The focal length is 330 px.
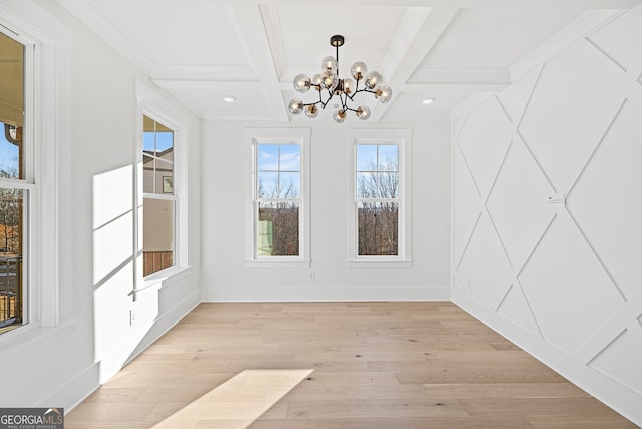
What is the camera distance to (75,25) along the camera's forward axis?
2104mm

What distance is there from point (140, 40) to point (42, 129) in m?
1.13

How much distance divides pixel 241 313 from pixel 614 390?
340cm

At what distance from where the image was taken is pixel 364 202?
15.1 feet

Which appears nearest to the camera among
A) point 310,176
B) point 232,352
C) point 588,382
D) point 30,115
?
point 30,115

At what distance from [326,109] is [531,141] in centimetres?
232

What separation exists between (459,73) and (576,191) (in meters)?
1.47

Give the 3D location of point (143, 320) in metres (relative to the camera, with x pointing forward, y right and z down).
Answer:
(2.93, -1.58, 0.95)

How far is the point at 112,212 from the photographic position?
2.51 metres

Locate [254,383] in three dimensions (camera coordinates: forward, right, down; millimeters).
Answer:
(2348, -477, 1206)

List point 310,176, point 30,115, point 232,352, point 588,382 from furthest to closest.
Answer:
point 310,176 > point 232,352 > point 588,382 > point 30,115

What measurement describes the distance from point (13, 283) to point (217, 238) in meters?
2.67

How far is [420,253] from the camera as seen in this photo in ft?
14.9

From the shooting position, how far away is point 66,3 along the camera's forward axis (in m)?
1.99

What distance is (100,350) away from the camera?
7.68 ft

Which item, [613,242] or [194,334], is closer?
[613,242]

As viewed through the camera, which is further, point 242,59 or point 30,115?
point 242,59

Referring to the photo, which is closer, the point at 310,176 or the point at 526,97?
the point at 526,97

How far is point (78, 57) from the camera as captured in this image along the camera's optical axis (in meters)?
2.12

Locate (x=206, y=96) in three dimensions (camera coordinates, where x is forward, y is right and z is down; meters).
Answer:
(3.79, -1.33, -1.36)

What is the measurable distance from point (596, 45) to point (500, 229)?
168cm

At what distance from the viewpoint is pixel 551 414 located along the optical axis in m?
2.00

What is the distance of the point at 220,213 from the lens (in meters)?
4.47
